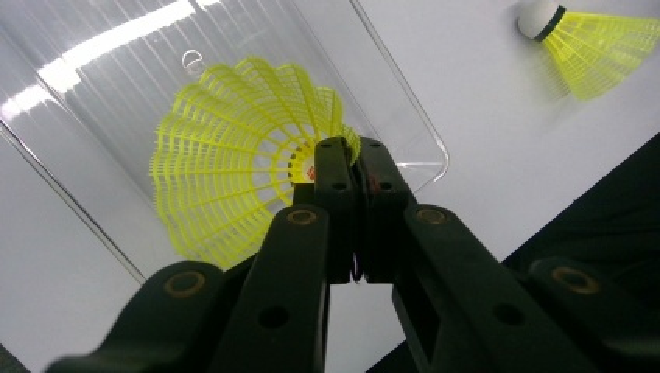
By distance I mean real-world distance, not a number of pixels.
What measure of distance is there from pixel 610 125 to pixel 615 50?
9.5 cm

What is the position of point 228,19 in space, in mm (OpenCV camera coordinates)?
(-65, -107, 214)

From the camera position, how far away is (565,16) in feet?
0.792

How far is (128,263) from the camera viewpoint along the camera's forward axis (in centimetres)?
21.6

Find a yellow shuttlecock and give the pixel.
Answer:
(234, 170)

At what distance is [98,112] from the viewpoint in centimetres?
20.2

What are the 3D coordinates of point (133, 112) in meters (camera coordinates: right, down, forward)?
(-0.121, -0.046, 0.207)

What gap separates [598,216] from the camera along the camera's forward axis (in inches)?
14.89

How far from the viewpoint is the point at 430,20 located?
24.7 centimetres

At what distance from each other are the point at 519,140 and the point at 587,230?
0.627ft

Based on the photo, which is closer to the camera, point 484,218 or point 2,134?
point 2,134

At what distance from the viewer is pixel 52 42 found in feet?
0.633

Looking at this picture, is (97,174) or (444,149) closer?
(97,174)

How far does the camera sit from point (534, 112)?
0.277 meters

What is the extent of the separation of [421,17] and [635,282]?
382mm

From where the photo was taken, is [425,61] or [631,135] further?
[631,135]

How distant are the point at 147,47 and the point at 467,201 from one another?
0.251 meters

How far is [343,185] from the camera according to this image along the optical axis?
8.8cm
